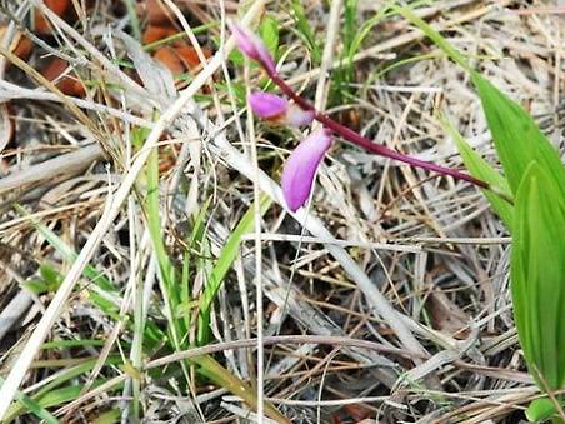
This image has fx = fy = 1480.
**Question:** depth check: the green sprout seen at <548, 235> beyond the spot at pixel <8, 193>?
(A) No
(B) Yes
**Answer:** A

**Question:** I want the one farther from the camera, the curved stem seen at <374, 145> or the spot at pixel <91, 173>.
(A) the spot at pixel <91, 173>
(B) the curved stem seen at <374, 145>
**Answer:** A

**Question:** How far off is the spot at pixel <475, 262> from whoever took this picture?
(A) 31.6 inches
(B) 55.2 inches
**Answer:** A

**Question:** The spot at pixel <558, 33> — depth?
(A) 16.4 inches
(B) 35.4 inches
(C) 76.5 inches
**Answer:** B

